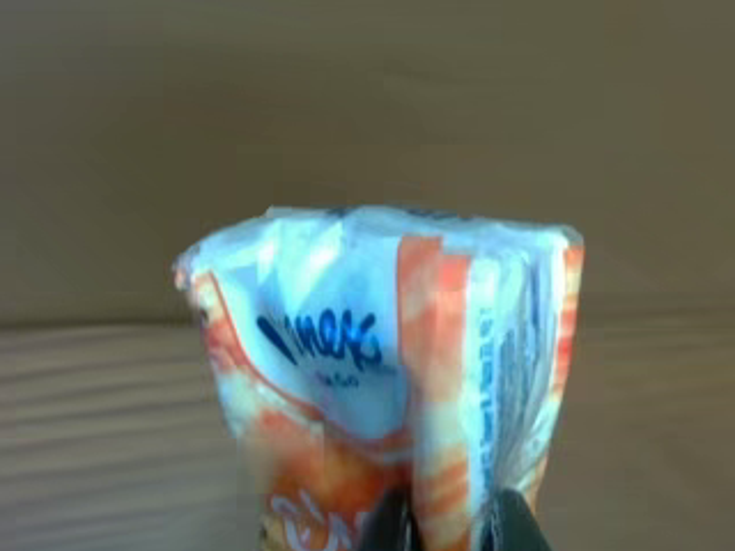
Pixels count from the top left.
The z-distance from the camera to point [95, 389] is 26.7 cm.
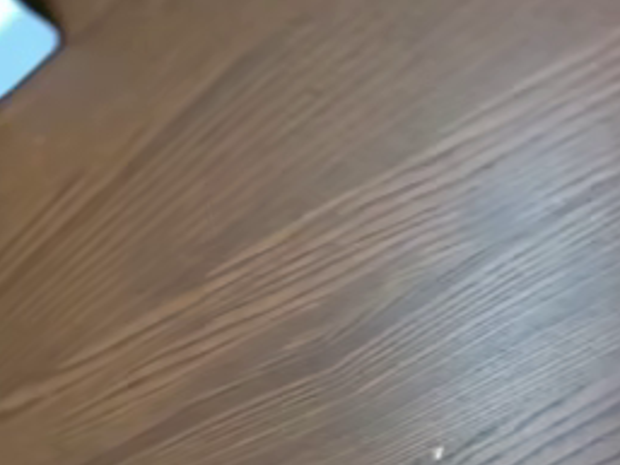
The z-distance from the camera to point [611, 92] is 43.6 cm.
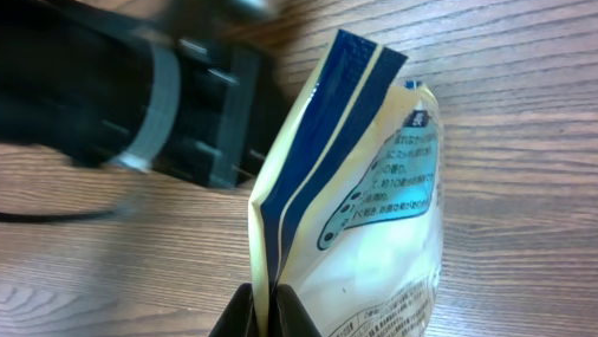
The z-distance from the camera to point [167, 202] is 32.9 cm.
